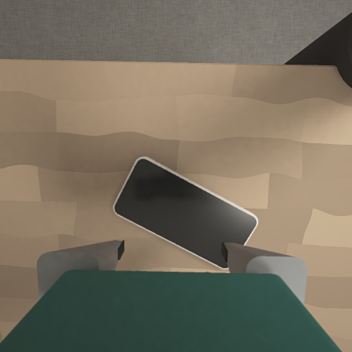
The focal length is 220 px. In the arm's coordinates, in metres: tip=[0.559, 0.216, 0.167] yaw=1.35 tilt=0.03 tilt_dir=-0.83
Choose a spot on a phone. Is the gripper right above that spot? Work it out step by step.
Phone: pixel (182, 211)
Spot straight below the gripper: (175, 216)
Gap right in the image ~ 0.007 m
Gap up in the image ~ 0.005 m
Image right, in the arm's axes = (cos(yaw), sin(yaw)) = (cos(1.35), sin(1.35)) = (0.219, 0.976)
Image up, in the arm's axes = (-sin(yaw), cos(yaw)) = (-0.976, 0.219)
Move = gap right * image right + gap up * image up = 0.007 * (0.219, 0.976) + 0.005 * (-0.976, 0.219) = (-0.003, 0.008) m
Target = tip + move = (0.559, 0.216) + (-0.003, 0.008) = (0.556, 0.224) m
Distance to move = sqrt((-0.003)**2 + 0.008**2) = 0.009 m
Lined up (within 0.02 m)? 0.009 < 0.02, so yes
